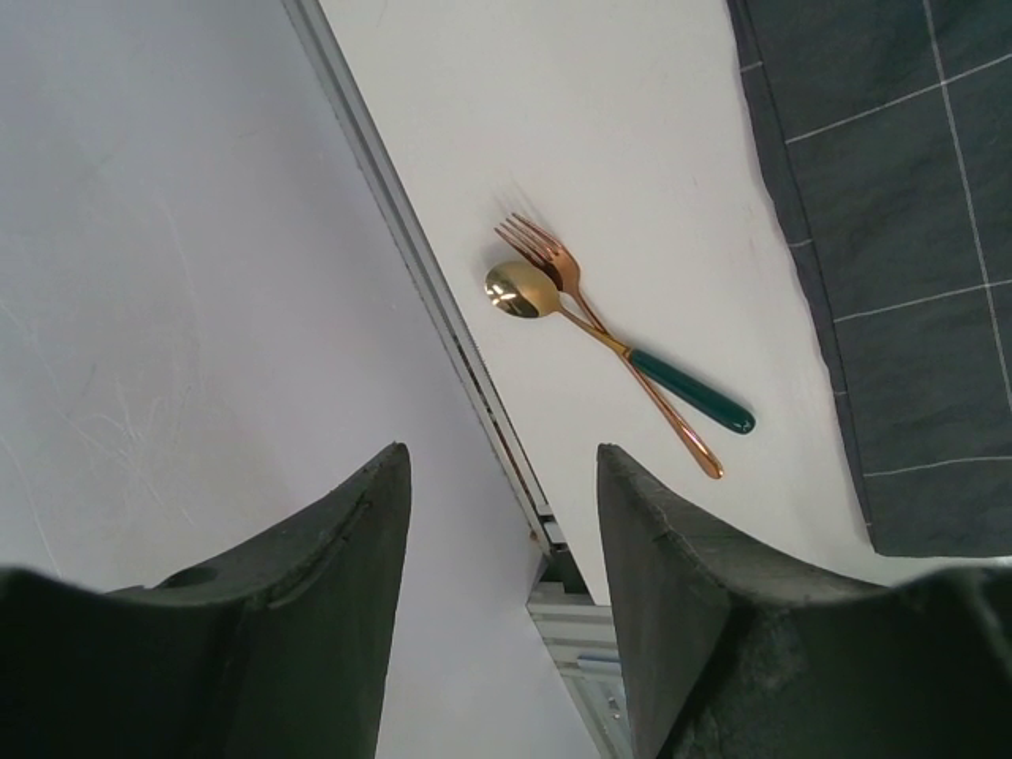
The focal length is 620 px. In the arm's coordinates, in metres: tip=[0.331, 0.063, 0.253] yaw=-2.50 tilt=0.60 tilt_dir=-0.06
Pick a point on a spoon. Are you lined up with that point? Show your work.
Spoon: at (522, 291)
Spot straight below the gripper: (708, 226)
Error right in the picture ~ -0.102 m
Error up in the picture ~ -0.046 m
Picture right, in the arm's axes = (cos(yaw), sin(yaw)) = (cos(-2.50), sin(-2.50)) = (-0.801, -0.598)
Picture up, in the arm's axes = (-sin(yaw), cos(yaw)) = (0.598, -0.801)
Move = error right * picture right + error up * picture up = -0.102 * (-0.801, -0.598) + (-0.046) * (0.598, -0.801) = (0.054, 0.098) m
New position = tip + move = (0.331, 0.063) + (0.054, 0.098) = (0.385, 0.161) m
Length of the move = sqrt(0.054**2 + 0.098**2) = 0.112 m
Lined up (within 0.02 m)? 0.112 >= 0.02, so no
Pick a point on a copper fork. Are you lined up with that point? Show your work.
Copper fork: at (535, 244)
Spot straight below the gripper: (708, 226)
Error right in the picture ~ -0.102 m
Error up in the picture ~ -0.021 m
Picture right, in the arm's axes = (cos(yaw), sin(yaw)) = (cos(-2.50), sin(-2.50)) = (-0.801, -0.598)
Picture up, in the arm's axes = (-sin(yaw), cos(yaw)) = (0.598, -0.801)
Move = error right * picture right + error up * picture up = -0.102 * (-0.801, -0.598) + (-0.021) * (0.598, -0.801) = (0.069, 0.078) m
New position = tip + move = (0.331, 0.063) + (0.069, 0.078) = (0.400, 0.141) m
Length of the move = sqrt(0.069**2 + 0.078**2) = 0.104 m
Lined up (within 0.02 m)? 0.104 >= 0.02, so no
